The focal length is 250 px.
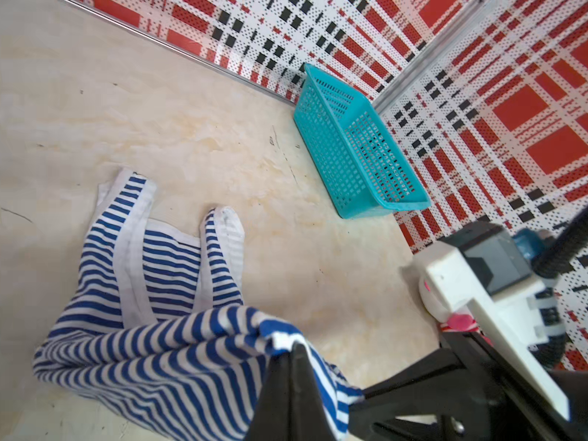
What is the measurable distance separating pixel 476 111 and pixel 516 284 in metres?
0.669

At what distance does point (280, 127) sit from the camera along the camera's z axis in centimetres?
54.9

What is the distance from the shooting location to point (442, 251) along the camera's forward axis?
0.147 m

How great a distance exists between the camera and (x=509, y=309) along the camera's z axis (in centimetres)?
13.8

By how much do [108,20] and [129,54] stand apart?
0.070m

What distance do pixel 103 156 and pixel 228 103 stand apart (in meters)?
0.259

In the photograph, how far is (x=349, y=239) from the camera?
20.05 inches

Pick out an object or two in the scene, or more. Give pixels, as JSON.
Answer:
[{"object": "empty teal basket", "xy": [350, 144]}, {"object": "striped cloth", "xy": [159, 343]}]

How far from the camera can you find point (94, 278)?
0.688 ft

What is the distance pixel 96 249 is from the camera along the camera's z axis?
0.737 feet

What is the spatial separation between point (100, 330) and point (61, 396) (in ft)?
0.146

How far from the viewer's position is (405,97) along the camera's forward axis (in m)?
0.767

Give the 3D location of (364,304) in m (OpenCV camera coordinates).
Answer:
(0.123, 0.139, 0.442)

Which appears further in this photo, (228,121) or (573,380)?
(228,121)

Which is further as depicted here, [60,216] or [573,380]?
[60,216]

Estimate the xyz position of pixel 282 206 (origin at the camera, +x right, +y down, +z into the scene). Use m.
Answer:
(-0.021, -0.023, 0.428)

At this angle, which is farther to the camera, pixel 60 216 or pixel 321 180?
pixel 321 180

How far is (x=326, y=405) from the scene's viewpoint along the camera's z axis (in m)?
0.135
